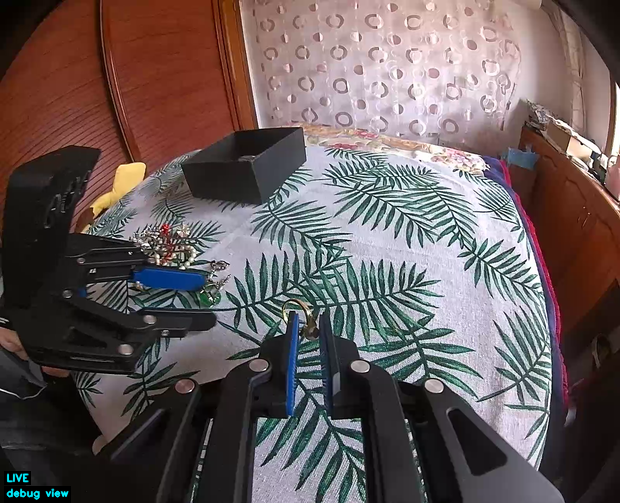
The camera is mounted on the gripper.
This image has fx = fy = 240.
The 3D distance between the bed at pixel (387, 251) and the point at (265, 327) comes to 11.8 centimeters.
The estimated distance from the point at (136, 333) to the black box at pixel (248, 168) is 19.4 centimeters.
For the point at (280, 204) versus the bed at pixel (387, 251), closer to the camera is the bed at pixel (387, 251).
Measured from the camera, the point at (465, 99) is 125.9 centimeters away.
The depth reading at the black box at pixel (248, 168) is 23.6 centimeters.
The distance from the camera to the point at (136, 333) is 10.4 centimeters.
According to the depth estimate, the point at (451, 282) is 16.6 centimeters from the camera.
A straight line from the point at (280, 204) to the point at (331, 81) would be 203.8 centimeters long.
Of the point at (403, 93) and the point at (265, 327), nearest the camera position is the point at (265, 327).
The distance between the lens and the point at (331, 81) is 163.7 centimeters.
